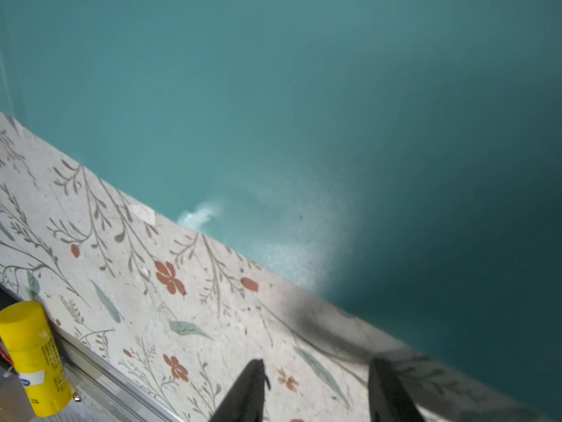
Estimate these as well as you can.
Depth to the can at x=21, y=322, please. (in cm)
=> I'd estimate 20.5 cm.
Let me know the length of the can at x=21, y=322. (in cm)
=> Looks like 10.0 cm.
